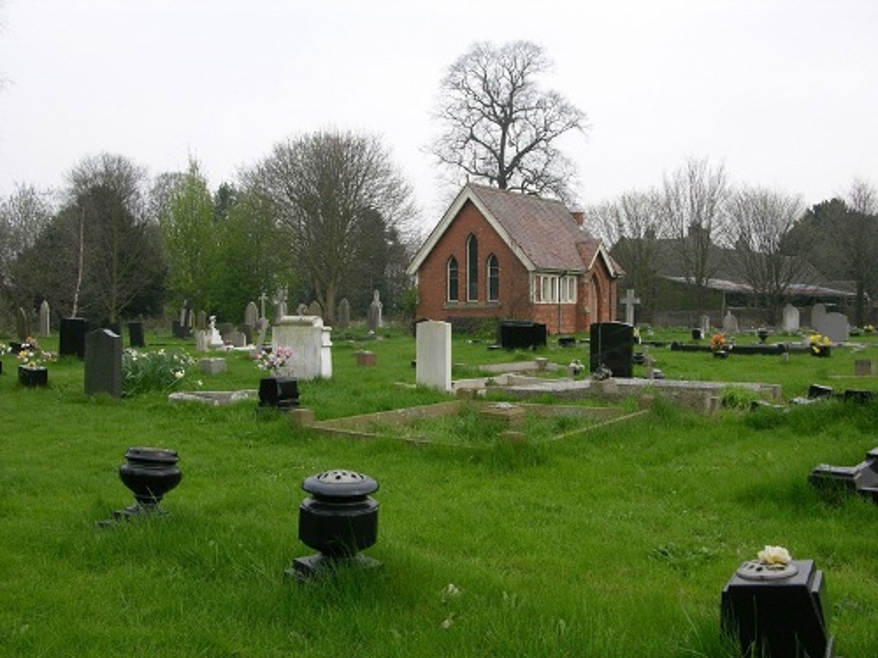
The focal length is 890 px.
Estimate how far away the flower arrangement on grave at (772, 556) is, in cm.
374.0
